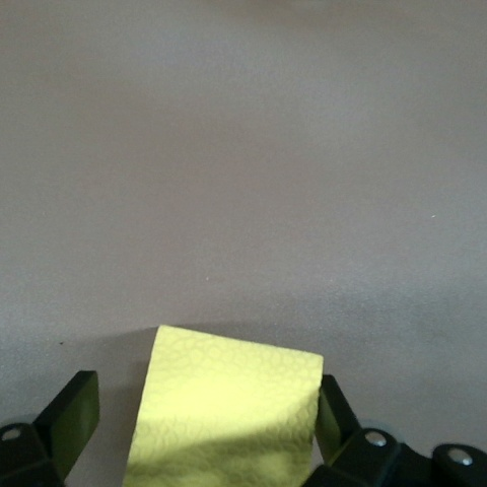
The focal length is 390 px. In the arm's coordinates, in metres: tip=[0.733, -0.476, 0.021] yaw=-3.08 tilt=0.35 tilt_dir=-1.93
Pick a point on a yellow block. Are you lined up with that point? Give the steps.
Yellow block: at (227, 407)
Spot straight below the gripper: (205, 396)
Error right in the image ≈ 0.004 m
Error up in the image ≈ 0.001 m
Image right, in the arm's axes = (cos(yaw), sin(yaw)) = (cos(-3.08), sin(-3.08)) = (-0.998, -0.062)
Image up, in the arm's axes = (-sin(yaw), cos(yaw)) = (0.062, -0.998)
Move = error right * image right + error up * image up = 0.004 * (-0.998, -0.062) + 0.001 * (0.062, -0.998) = (-0.004, -0.001) m
Goal = tip + move = (0.733, -0.476) + (-0.004, -0.001) = (0.729, -0.477) m
Length of the move = sqrt((-0.004)^2 + (-0.001)^2) = 0.004 m
Lined up (within 0.02 m)? 0.004 < 0.02, so yes
